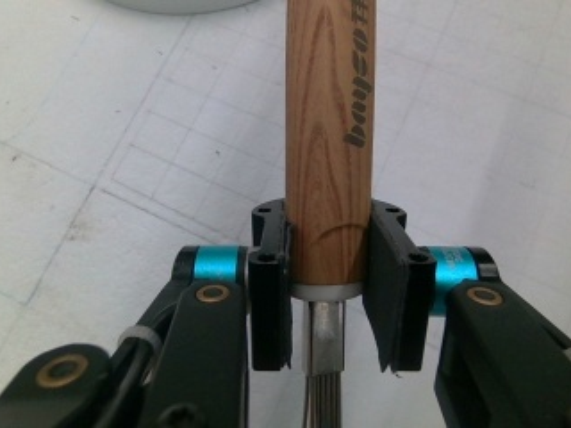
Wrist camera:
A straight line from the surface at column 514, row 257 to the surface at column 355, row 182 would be 0.12 m long.
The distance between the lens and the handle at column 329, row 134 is 0.09 m.
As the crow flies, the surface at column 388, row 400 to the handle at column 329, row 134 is 0.12 m.
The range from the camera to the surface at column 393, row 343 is 0.08 m.
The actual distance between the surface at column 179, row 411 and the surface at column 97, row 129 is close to 0.19 m.
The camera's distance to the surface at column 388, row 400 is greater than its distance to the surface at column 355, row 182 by 0.07 m.
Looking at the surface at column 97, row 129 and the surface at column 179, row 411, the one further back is the surface at column 97, row 129.
